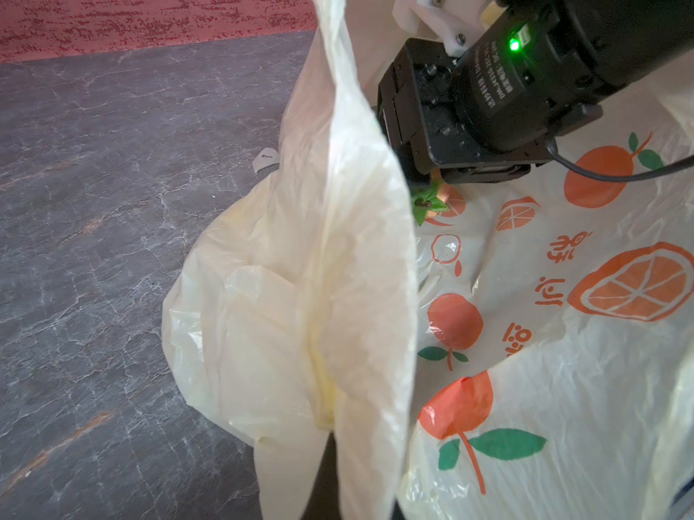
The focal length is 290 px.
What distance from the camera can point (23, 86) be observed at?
0.389m

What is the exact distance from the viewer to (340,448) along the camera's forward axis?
0.068 metres

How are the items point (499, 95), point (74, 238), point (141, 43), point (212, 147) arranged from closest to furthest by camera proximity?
point (499, 95), point (74, 238), point (212, 147), point (141, 43)

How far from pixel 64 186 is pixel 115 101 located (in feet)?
0.499

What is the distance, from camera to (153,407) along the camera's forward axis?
0.198 metres

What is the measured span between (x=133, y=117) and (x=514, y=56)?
427mm

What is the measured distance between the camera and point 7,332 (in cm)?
21.9

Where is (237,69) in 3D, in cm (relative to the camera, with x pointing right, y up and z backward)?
(-16.7, 27.1, -44.6)

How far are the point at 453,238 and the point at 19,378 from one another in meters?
0.336

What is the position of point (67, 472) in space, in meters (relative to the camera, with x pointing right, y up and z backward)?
(-0.166, -0.119, -0.177)

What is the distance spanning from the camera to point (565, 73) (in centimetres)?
10.6

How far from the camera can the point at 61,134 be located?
1.124ft

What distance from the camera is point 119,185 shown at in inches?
11.98

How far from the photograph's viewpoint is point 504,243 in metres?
0.237

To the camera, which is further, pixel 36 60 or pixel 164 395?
pixel 36 60

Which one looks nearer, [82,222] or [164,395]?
[164,395]

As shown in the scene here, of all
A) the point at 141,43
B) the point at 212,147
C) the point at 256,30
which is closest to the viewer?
the point at 212,147

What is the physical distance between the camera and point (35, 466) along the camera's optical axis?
0.584 feet

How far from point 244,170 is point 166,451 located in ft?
0.819

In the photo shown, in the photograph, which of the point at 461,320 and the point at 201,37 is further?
the point at 201,37

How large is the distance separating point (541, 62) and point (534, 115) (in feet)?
0.065

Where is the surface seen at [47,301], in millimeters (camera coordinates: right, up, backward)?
(-235, -31, -233)

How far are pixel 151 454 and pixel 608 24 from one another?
29.0cm
